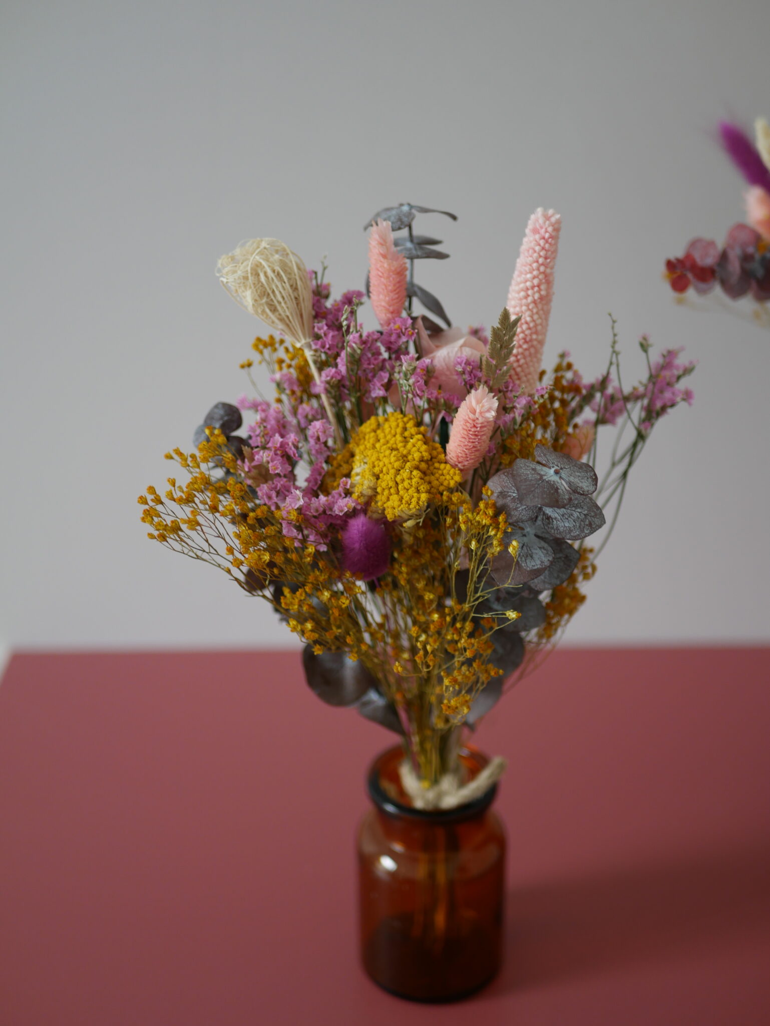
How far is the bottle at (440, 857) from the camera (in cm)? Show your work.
Opposite edges: (401, 745), (401, 997)
True size ≈ 11.3 cm
Size in pixels = 997 − 745 = 252 px
Focal length ≈ 1480 px
Distance = focal length × true size ÷ size in pixels = 1480 × 11.3 ÷ 252 = 66.4 cm
